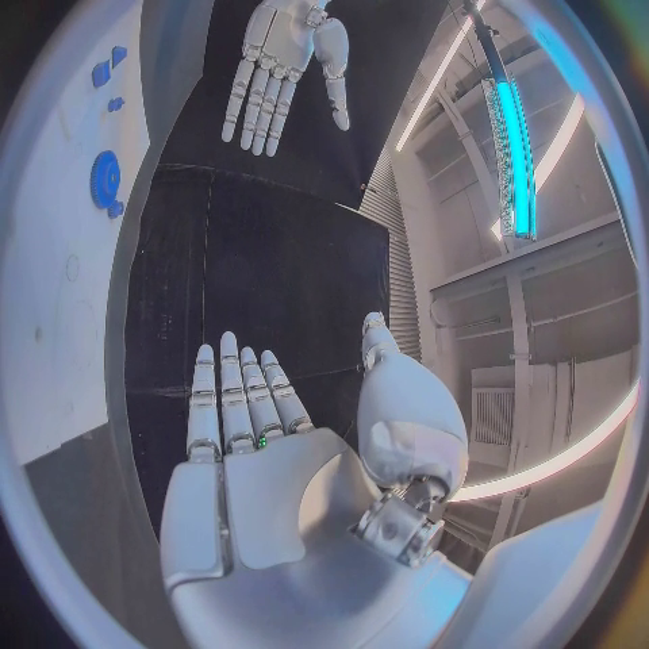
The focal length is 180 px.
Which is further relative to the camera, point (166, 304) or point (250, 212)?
point (250, 212)

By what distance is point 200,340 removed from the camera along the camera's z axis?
0.67m

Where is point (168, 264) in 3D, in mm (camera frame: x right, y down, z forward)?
(-632, -202, 610)

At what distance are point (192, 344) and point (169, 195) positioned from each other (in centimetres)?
55.6

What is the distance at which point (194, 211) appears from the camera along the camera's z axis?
2.144 ft

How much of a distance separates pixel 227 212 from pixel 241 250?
0.539 feet

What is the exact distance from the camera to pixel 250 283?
74.6cm

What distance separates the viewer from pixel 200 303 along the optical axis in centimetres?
67.3

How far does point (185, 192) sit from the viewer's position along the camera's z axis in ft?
2.06

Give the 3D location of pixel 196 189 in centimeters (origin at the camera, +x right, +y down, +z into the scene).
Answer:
(-55.7, -49.3, 65.0)

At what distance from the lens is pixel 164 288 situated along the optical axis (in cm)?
60.2

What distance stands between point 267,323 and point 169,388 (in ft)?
1.59

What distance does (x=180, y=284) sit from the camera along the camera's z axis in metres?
0.64

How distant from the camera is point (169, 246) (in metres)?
0.61

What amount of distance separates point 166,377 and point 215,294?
1.182 feet

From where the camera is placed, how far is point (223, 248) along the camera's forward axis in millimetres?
704

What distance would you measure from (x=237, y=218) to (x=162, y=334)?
20.39 inches

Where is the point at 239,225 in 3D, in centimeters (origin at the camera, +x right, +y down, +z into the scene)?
(-35.0, -35.5, 73.7)

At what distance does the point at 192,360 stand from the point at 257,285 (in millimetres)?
375
